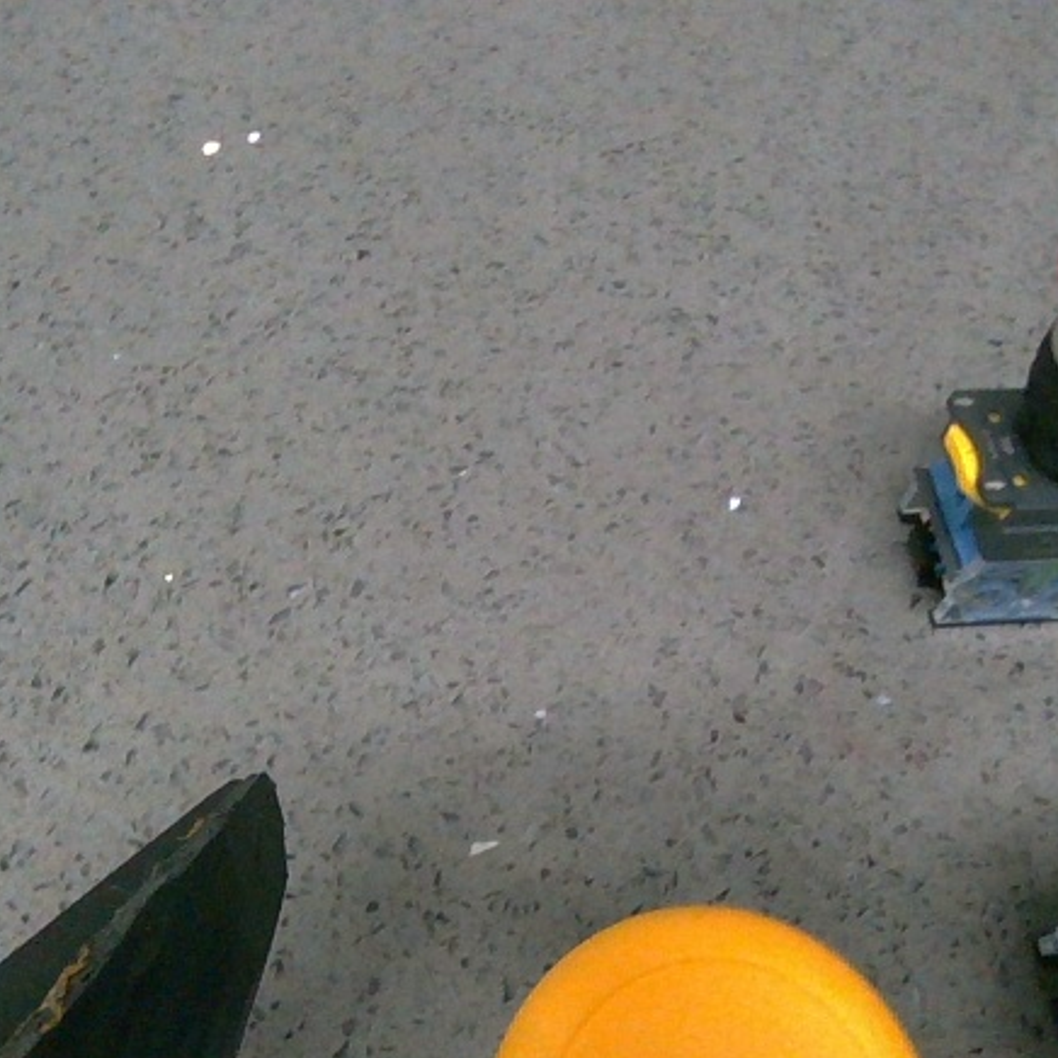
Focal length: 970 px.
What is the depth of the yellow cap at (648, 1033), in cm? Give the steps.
Real size ≈ 3.4 cm
Edge pixels: (505, 1033), (903, 1033)
Size in pixels = 903 − 505 = 398 px
Depth = focal length × real size ÷ size in pixels = 970 × 3.4 ÷ 398 = 8.3 cm
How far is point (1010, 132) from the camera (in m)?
0.278
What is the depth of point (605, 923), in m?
0.156
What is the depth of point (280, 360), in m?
0.216
